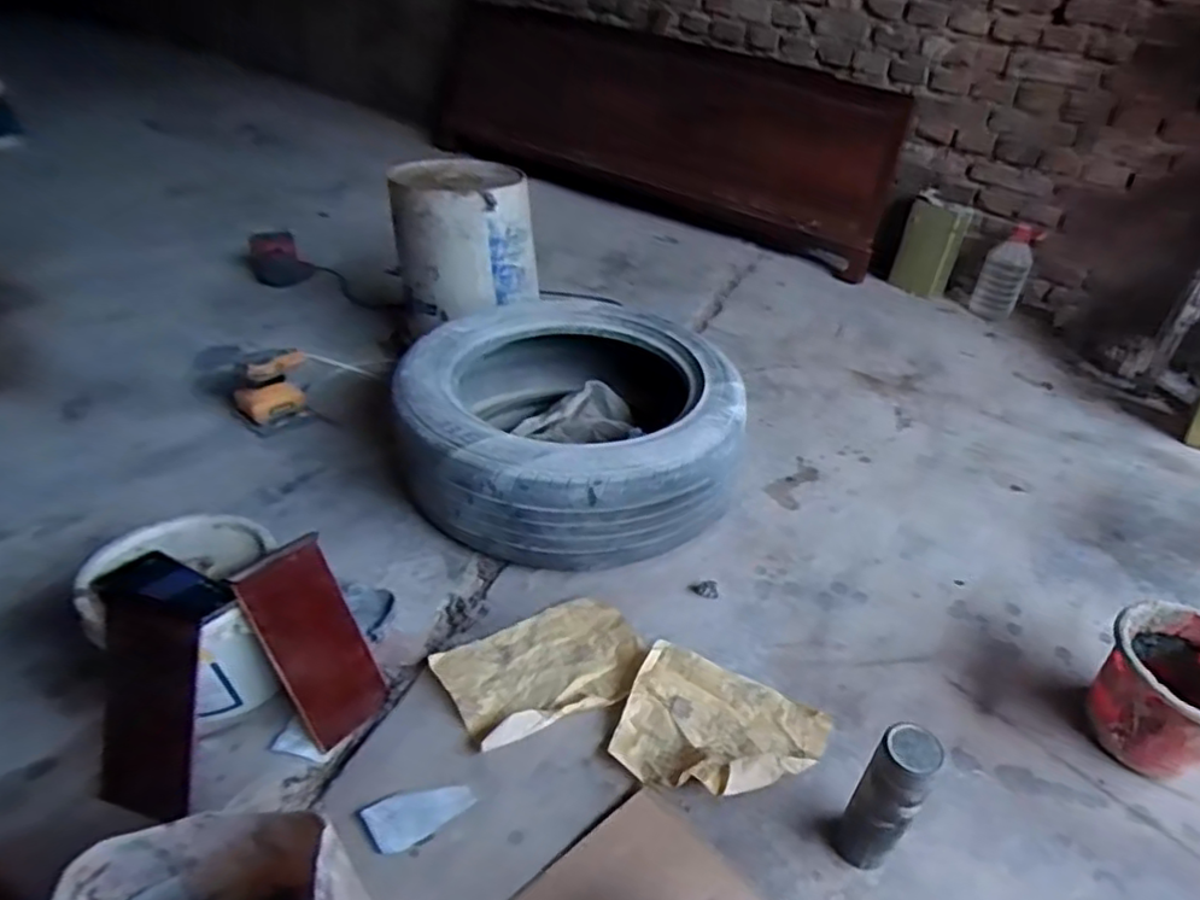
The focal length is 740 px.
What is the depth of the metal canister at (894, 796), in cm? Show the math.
Opposite edges: (925, 728), (852, 865)
True size: about 17.9 cm
Size in pixels = sqrt((925 - 852)^2 + (865 - 728)^2) = 155 px
Distance from the camera = focal length * true size / size in pixels = 740 * 17.9 / 155 = 85.5 cm
